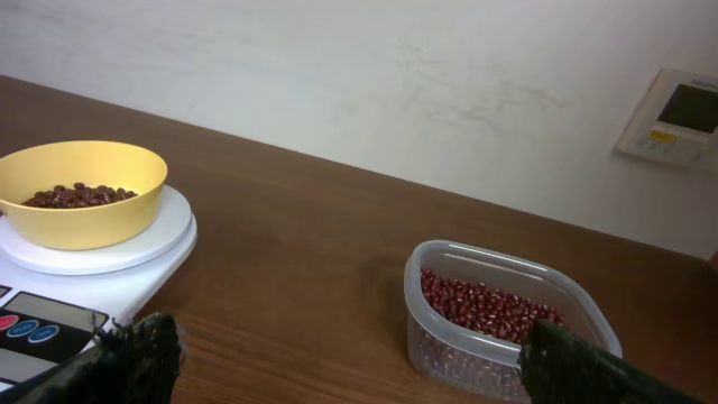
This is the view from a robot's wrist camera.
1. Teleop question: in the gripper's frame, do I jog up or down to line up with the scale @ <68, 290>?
down
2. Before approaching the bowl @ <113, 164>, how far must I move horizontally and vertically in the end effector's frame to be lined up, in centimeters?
23.1 left / 3.9 down
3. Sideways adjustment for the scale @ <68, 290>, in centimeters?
21.1 left
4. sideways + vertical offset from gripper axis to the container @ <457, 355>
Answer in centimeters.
7.2 right / 13.7 down
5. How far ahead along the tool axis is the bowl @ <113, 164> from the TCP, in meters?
0.253
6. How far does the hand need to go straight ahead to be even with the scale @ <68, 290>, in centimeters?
14.0
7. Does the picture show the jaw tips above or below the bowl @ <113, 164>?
below
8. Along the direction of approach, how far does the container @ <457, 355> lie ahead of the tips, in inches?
4.7
